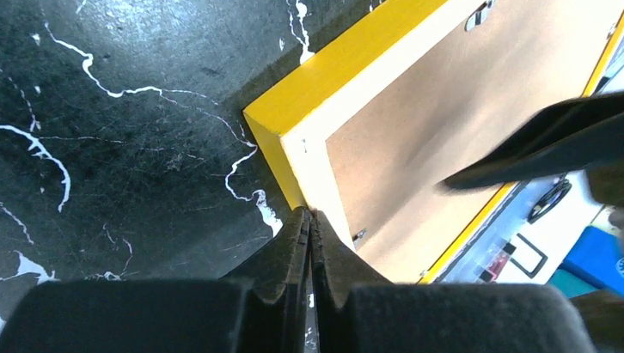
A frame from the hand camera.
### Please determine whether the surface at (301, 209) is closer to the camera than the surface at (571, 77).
Yes.

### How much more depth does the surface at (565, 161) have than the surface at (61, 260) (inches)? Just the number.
2.2

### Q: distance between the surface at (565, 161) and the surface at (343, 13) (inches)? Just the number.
4.6

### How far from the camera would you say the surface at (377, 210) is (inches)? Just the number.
8.6

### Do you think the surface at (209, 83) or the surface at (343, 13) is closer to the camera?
surface at (209, 83)

